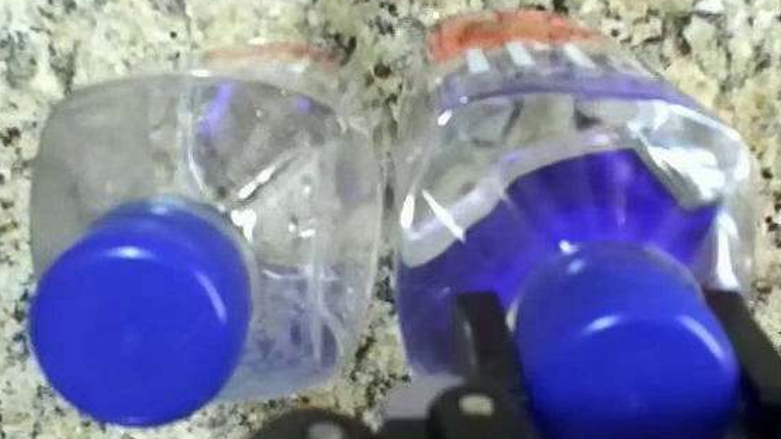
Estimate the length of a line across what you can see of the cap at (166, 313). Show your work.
Actual size ≈ 2.9 cm
Edges: (30, 313), (249, 313)
Size in pixels = 249 - 30 = 219 px
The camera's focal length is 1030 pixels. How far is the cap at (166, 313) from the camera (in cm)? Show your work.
Distance = focal length * actual size / size in pixels = 1030 * 2.9 / 219 = 13.6 cm
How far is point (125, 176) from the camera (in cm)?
16.7
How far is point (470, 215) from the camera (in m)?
0.170
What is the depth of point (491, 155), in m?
0.173
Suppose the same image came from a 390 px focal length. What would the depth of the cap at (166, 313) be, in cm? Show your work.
Distance = focal length * actual size / size in pixels = 390 * 2.9 / 219 = 5.2 cm
